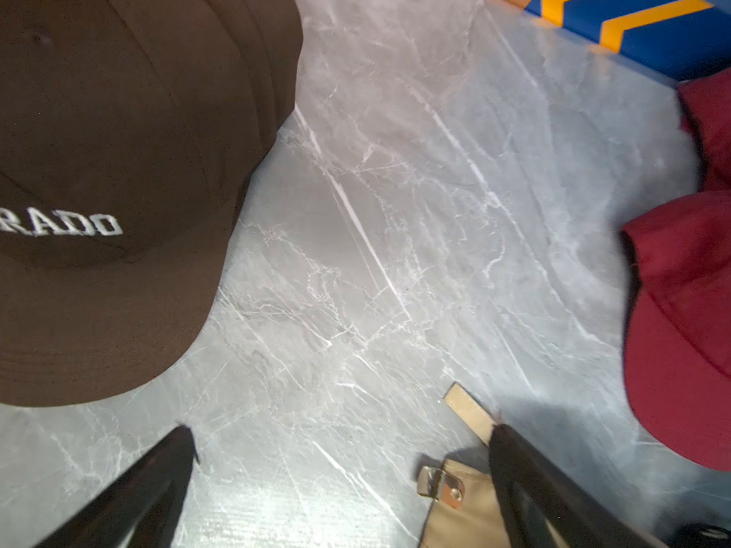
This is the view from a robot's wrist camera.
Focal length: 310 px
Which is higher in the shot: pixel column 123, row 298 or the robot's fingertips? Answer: Pixel column 123, row 298
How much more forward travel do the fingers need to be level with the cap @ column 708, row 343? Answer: 0.145m
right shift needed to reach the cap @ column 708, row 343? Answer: Yes
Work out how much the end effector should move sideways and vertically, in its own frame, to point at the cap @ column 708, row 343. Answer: Right by 0.313m; down by 0.084m
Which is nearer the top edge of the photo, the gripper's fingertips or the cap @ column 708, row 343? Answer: The cap @ column 708, row 343
